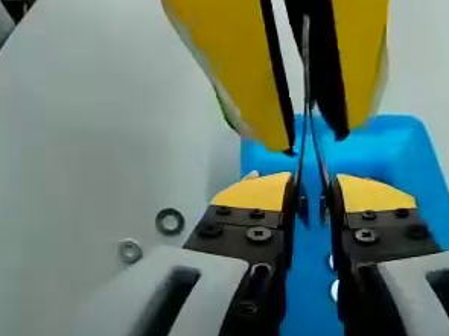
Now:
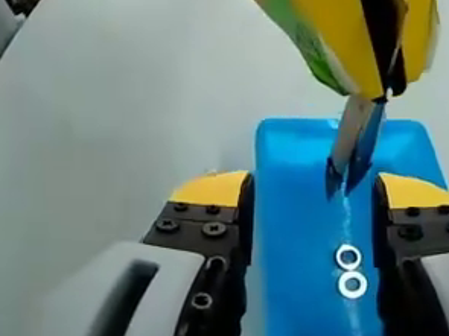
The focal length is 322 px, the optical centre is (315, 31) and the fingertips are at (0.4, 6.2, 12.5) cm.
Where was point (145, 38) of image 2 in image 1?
[139, 39]
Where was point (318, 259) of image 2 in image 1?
[308, 263]
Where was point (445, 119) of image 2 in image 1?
[445, 116]
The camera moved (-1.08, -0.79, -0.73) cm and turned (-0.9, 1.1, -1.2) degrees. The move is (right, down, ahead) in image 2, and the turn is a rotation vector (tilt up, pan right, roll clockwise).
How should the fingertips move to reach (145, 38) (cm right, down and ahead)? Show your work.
Same point in image 1: (139, 39)
Lens distortion: too large to triangulate
Depth by eye ≈ 28.5 cm
Right of the camera ≈ -16.7 cm
Down from the camera ≈ 0.7 cm
Offset = (right, down, depth) − fingertips = (-16.7, 0.7, 28.5) − (0.4, 6.2, 12.5) = (-17.1, -5.5, 16.0) cm
If I closed now, would that point be between the fingertips? no
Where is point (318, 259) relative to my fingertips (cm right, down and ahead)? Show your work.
Same point in image 1: (308, 263)
Lens distortion: too large to triangulate
Depth by eye ≈ 17.2 cm
Right of the camera ≈ 0.2 cm
Down from the camera ≈ 14.9 cm
Offset = (right, down, depth) − fingertips = (0.2, 14.9, 17.2) − (0.4, 6.2, 12.5) = (-0.2, 8.7, 4.7) cm
If I closed now, would that point be between the fingertips? no
